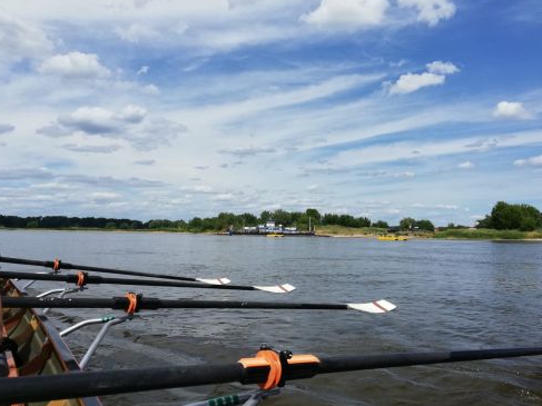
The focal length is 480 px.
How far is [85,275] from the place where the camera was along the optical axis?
25.9 ft

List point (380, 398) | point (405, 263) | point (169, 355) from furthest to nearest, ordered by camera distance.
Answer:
point (405, 263), point (169, 355), point (380, 398)

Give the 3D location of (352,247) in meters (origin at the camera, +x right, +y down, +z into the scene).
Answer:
(11.61, 6.39, 67.58)

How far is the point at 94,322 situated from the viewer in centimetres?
586

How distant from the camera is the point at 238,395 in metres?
3.01

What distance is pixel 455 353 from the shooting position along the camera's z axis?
12.2ft

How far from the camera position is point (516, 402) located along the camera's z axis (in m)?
6.65

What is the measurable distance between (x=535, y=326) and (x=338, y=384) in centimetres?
744

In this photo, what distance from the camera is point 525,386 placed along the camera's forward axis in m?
7.26

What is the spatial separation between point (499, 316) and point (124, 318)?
37.9 ft

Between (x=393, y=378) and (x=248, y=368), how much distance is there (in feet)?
18.9

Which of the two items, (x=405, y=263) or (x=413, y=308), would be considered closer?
(x=413, y=308)

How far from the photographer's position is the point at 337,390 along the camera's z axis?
23.0 ft

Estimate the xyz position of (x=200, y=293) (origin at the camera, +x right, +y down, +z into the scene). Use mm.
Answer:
(-2419, 3135, 16640)

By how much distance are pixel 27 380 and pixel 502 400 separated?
22.1 feet

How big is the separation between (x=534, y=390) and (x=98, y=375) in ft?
23.7

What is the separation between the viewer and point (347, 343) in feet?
32.5

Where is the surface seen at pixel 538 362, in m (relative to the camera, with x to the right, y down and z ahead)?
(4.85, 2.89, 8.49)

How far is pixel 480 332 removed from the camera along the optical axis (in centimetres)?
1122

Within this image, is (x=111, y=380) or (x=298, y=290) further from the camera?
(x=298, y=290)

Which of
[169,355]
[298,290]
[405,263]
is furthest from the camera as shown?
[405,263]

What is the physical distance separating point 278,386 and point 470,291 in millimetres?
18062
